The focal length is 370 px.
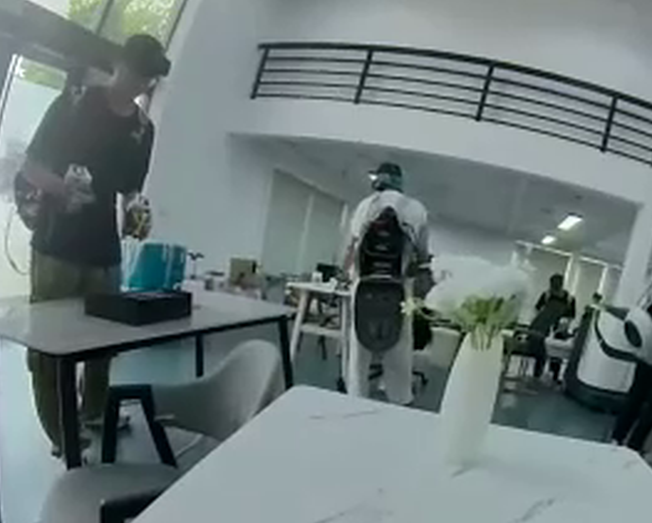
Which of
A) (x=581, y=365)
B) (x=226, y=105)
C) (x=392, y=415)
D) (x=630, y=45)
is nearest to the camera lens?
(x=392, y=415)

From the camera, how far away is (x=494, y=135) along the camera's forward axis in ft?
12.912

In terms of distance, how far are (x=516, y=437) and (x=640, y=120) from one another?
14.861 feet

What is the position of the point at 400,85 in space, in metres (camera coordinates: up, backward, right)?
(2.135, -4.580, 0.748)

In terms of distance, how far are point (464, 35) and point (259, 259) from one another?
13.940 feet

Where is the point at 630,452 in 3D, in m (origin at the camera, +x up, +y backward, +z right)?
(-0.348, -0.479, 0.557)

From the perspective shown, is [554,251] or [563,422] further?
[554,251]

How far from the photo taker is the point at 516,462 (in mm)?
458

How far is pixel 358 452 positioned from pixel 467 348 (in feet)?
0.695

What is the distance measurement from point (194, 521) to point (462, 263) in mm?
420

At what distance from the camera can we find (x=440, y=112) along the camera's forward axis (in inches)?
167.20

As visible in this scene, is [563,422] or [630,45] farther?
[630,45]

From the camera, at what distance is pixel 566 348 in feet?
10.763

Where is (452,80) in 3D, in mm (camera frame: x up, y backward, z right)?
(2185, -4299, 1293)

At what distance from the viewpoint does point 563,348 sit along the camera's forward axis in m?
3.281

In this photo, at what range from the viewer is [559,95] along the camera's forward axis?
12.082 feet

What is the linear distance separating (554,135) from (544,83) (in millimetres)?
673

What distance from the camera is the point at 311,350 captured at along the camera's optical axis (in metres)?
3.886

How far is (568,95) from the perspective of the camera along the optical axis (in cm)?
365.0

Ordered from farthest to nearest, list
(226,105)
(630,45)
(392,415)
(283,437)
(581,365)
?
(226,105)
(630,45)
(581,365)
(392,415)
(283,437)

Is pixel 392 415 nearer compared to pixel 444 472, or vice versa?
pixel 444 472

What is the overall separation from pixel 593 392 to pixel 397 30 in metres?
4.814

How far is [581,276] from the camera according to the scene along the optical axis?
4.937 meters
